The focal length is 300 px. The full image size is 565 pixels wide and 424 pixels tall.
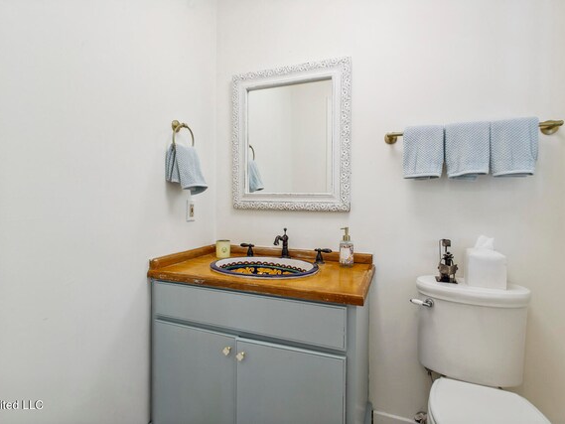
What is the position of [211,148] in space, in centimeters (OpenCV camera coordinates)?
(-43, -38, 178)

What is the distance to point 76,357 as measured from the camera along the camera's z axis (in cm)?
102

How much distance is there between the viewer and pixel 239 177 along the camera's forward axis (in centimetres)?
175

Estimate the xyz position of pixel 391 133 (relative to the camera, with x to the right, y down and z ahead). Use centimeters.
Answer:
(53, -38, 147)

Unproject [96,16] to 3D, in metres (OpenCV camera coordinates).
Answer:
(-0.67, -0.71, 1.06)

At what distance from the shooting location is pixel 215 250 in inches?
67.3

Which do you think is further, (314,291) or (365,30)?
(365,30)

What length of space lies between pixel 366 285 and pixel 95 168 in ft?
3.67

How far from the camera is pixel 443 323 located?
4.10 ft

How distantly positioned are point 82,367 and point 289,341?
0.74 m

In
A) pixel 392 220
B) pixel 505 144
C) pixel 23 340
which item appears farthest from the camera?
pixel 392 220

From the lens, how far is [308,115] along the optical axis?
1.62 m

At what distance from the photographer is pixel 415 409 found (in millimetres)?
1457

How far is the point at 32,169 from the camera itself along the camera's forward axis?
87 centimetres

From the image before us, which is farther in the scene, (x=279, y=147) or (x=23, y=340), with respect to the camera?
(x=279, y=147)

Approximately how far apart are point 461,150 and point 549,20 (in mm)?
630

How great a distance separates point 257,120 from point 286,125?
0.19 meters

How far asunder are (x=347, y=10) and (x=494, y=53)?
716 mm

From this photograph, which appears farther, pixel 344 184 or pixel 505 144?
pixel 344 184

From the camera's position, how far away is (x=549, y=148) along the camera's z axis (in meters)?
1.26

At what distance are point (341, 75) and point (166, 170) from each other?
993 mm

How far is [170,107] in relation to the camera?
143 cm

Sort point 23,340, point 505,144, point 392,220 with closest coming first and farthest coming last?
point 23,340 → point 505,144 → point 392,220
